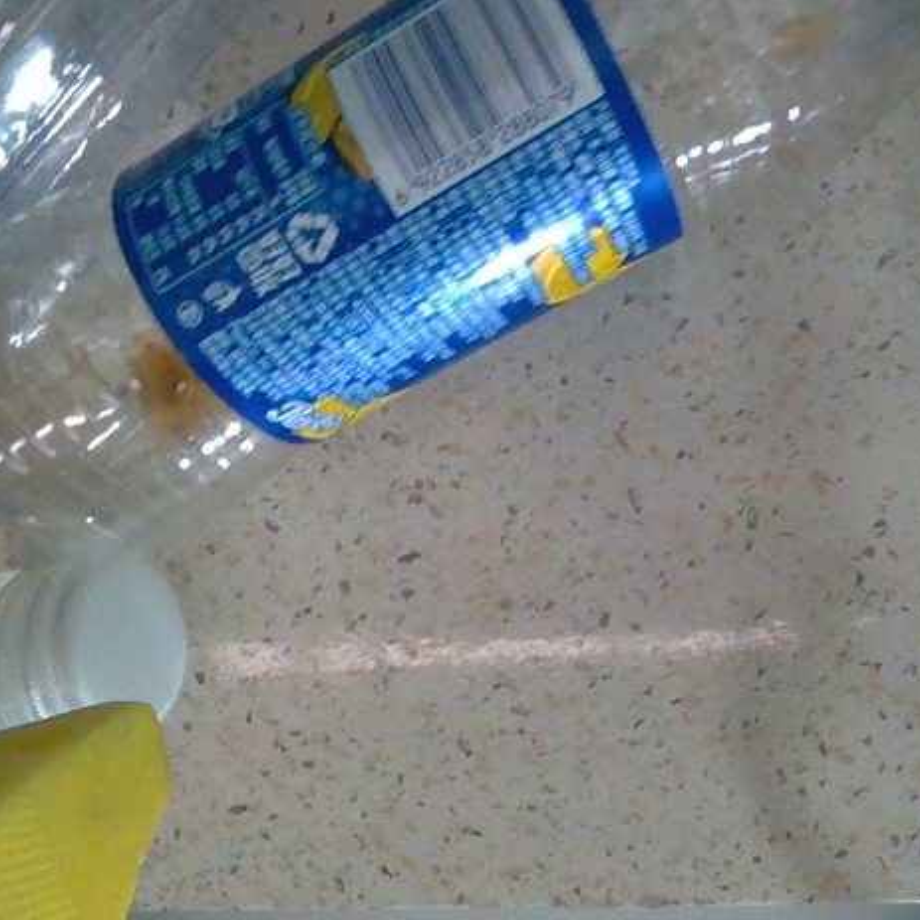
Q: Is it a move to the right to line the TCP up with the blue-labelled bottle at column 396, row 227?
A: No
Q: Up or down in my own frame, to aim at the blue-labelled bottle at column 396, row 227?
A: Up, in the camera frame.
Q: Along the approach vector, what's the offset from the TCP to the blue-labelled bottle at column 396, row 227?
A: Something like 45 mm.
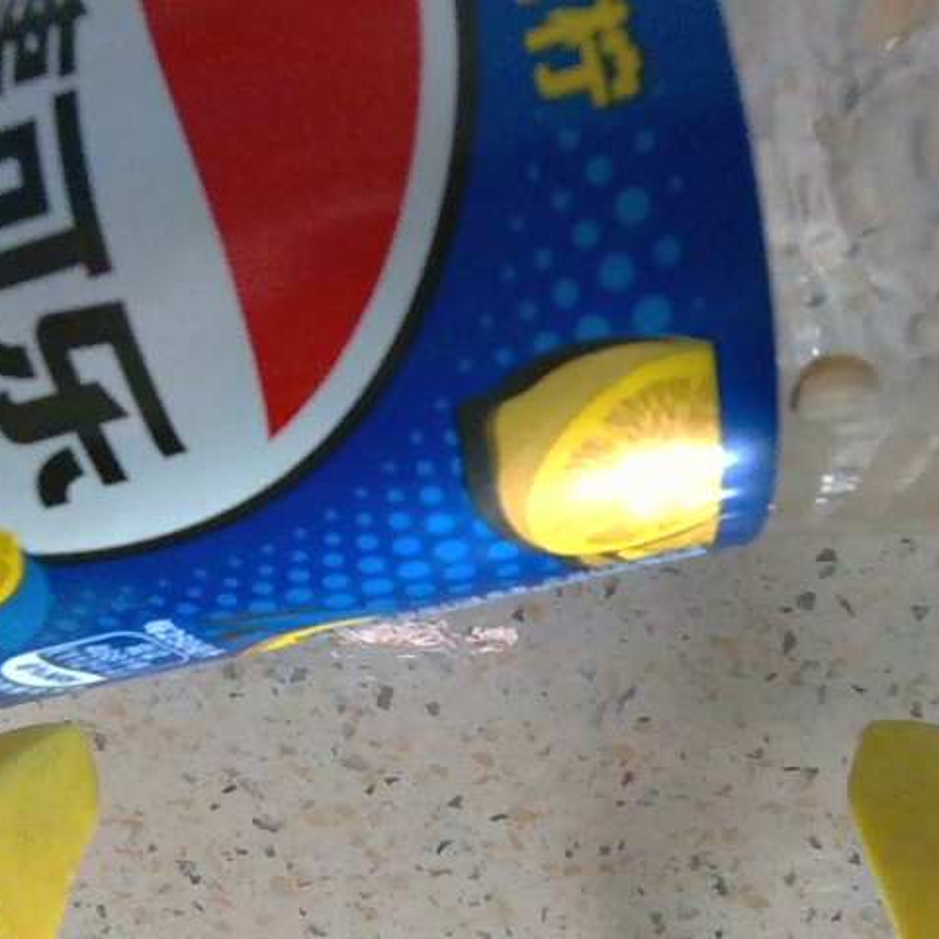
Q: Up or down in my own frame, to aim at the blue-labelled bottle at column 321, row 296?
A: Up, in the camera frame.
